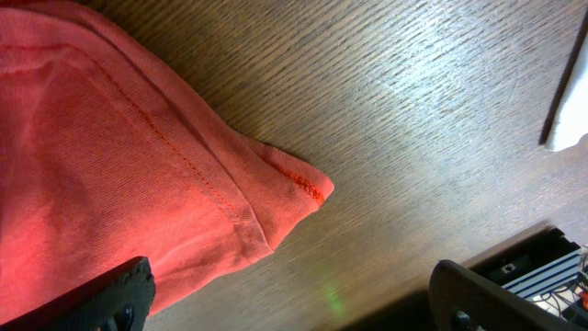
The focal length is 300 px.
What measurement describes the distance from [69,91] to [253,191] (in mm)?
77

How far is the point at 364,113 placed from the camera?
13.1 cm

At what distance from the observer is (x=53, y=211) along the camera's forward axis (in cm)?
12.4

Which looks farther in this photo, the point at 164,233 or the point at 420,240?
the point at 420,240

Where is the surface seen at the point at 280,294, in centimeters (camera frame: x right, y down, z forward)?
(-0.7, 9.0, 20.5)

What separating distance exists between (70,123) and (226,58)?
0.060 meters

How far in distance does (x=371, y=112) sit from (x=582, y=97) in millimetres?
113

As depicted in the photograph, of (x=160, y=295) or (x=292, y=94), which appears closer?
(x=292, y=94)

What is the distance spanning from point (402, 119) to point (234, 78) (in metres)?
0.079

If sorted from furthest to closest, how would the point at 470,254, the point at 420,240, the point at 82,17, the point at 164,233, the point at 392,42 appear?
the point at 470,254, the point at 420,240, the point at 164,233, the point at 392,42, the point at 82,17

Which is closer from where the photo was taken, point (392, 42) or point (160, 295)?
point (392, 42)

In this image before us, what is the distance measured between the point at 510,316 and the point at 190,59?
4.45 inches

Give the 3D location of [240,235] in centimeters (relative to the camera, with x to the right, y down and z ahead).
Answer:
(-2.7, 3.7, 15.5)

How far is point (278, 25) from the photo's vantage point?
10.2cm

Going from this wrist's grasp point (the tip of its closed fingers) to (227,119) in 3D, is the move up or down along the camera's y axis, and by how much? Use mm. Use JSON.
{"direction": "up", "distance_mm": 53}

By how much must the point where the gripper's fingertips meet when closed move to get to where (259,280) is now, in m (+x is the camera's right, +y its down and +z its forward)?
(-0.020, 0.039, 0.095)

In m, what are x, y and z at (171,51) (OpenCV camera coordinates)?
(-0.040, -0.038, 0.099)

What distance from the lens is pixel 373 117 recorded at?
0.436 ft

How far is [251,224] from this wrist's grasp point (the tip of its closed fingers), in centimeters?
5.7

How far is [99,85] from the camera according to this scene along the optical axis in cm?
9.9

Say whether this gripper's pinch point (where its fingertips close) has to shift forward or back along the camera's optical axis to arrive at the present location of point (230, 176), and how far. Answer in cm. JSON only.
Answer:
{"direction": "forward", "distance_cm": 3.3}

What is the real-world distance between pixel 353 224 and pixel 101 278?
0.132 meters

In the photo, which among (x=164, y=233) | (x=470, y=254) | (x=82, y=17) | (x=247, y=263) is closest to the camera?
(x=82, y=17)

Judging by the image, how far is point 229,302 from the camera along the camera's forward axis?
0.197 meters

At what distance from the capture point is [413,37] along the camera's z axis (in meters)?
0.115

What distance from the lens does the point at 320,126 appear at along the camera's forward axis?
0.130m

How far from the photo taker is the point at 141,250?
0.483ft
